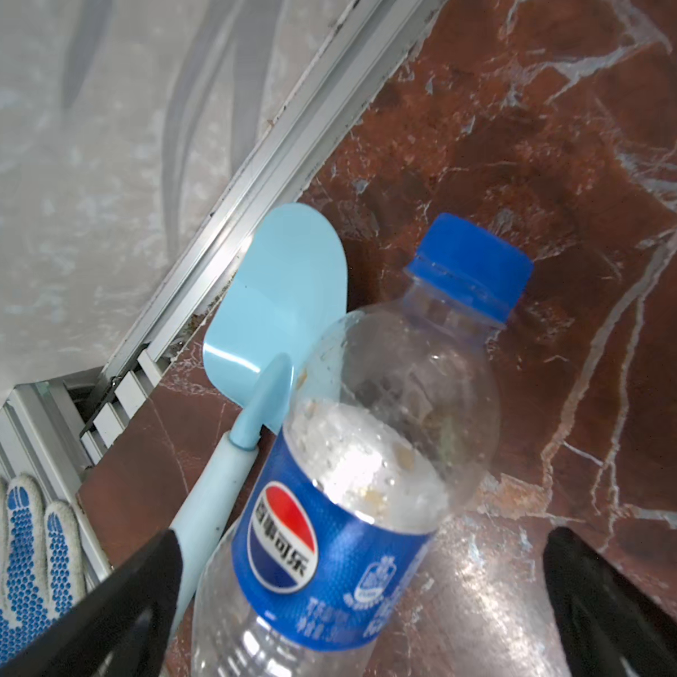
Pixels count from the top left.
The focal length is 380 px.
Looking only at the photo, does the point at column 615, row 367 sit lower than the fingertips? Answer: No.
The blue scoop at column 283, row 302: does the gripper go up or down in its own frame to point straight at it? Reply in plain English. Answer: In the tool frame, pointing straight at the blue scoop at column 283, row 302 requires the gripper to move up.
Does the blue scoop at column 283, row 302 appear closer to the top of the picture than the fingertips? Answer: Yes.
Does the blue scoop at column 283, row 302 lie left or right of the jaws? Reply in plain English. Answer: To reach the blue scoop at column 283, row 302, the hand has to go left.
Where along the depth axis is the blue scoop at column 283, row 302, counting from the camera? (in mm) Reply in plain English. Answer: Along the camera's viewing axis, the blue scoop at column 283, row 302 is 152 millimetres out.
